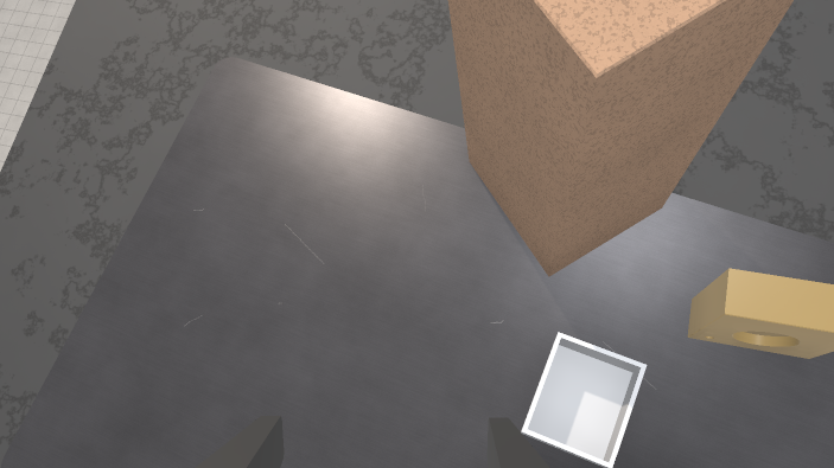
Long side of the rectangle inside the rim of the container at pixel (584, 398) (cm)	6.1
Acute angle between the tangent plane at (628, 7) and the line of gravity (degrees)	90
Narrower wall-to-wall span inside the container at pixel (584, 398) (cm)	5.1
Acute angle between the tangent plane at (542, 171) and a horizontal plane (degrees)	90
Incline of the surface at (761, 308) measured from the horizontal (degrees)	0
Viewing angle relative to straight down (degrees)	21
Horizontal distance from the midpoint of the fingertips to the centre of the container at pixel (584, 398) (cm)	7.9
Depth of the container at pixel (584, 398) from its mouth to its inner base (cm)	2.6
